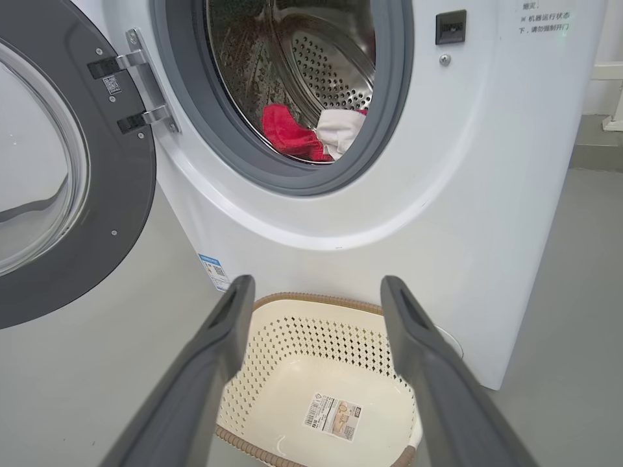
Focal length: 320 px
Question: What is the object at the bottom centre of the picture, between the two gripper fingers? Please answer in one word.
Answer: Basket

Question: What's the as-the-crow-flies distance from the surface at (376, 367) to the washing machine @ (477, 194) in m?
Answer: 0.332 m.

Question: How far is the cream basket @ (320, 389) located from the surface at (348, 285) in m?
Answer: 0.182 m.

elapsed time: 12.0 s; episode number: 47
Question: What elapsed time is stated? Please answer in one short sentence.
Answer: The stated elapsed time is 12.0 s.

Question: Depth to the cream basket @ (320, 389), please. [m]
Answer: 0.506 m.

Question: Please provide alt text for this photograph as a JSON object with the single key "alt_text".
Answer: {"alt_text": "A robot gripper positioned in front of an open front-loading appliance with red and white fabric inside and an empty container on the floor below."}

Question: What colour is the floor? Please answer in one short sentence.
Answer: The floor is grey.

